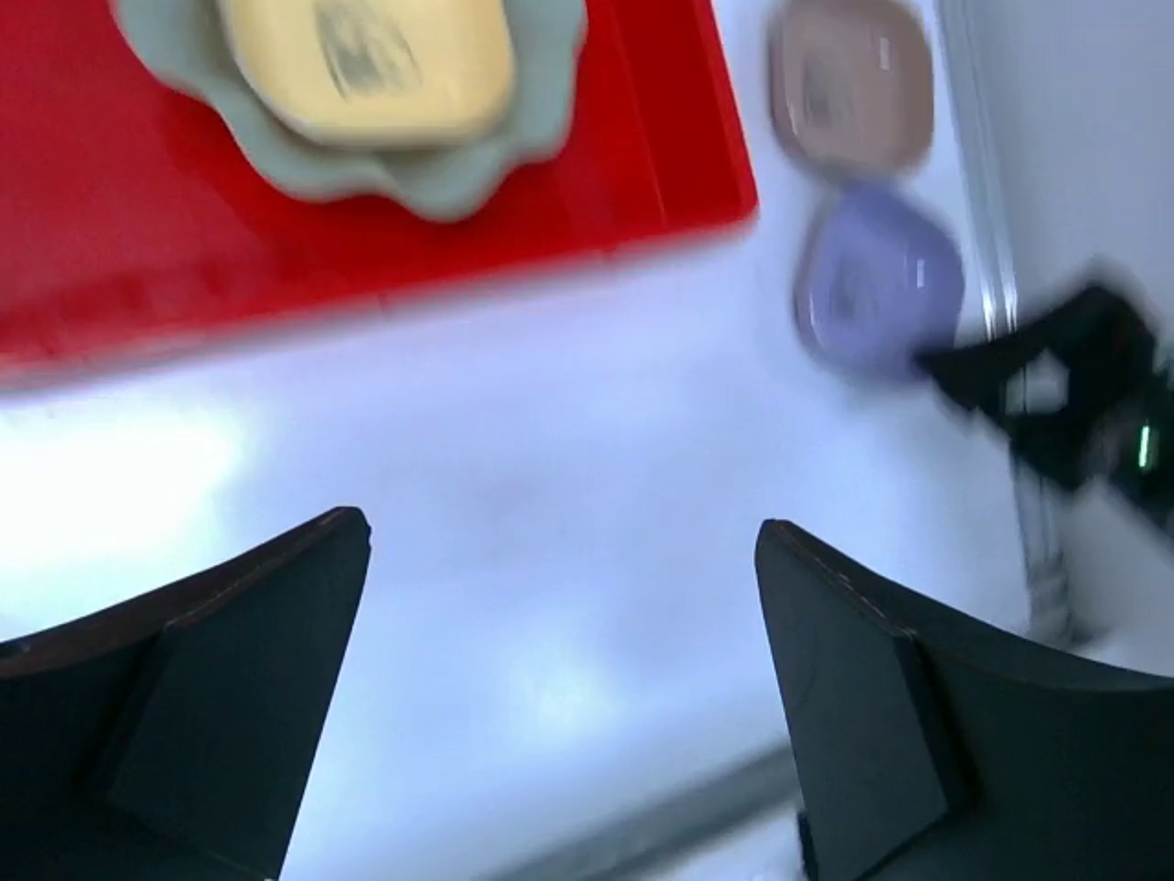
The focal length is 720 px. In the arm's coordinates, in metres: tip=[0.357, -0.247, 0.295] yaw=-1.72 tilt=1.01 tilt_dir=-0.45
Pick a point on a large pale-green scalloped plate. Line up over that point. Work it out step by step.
Large pale-green scalloped plate: at (177, 37)
Going straight down, the gripper lands at: (364, 504)
Gap right in the image: about -0.094 m
Gap up in the image: about 0.205 m
Image right, in the arm's axes = (cos(yaw), sin(yaw)) = (cos(-1.72), sin(-1.72)) = (-0.149, -0.989)
Image up, in the arm's axes = (-sin(yaw), cos(yaw)) = (0.989, -0.149)
Move = gap right * image right + gap up * image up = -0.094 * (-0.149, -0.989) + 0.205 * (0.989, -0.149) = (0.217, 0.062) m
Target = tip + move = (0.357, -0.247) + (0.217, 0.062) = (0.574, -0.185) m
Length of the move = sqrt(0.217^2 + 0.062^2) = 0.226 m
Already lined up (within 0.02 m)? 0.226 >= 0.02, so no
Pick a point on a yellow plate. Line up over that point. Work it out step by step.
Yellow plate: at (353, 72)
Going straight down, the gripper lands at: (364, 504)
Gap right in the image: about -0.017 m
Gap up in the image: about 0.225 m
Image right, in the arm's axes = (cos(yaw), sin(yaw)) = (cos(-1.72), sin(-1.72)) = (-0.149, -0.989)
Image up, in the arm's axes = (-sin(yaw), cos(yaw)) = (0.989, -0.149)
Move = gap right * image right + gap up * image up = -0.017 * (-0.149, -0.989) + 0.225 * (0.989, -0.149) = (0.225, -0.017) m
Target = tip + move = (0.357, -0.247) + (0.225, -0.017) = (0.582, -0.264) m
Length of the move = sqrt(0.225^2 + (-0.017)^2) = 0.226 m
Already lined up (within 0.02 m)? 0.226 >= 0.02, so no
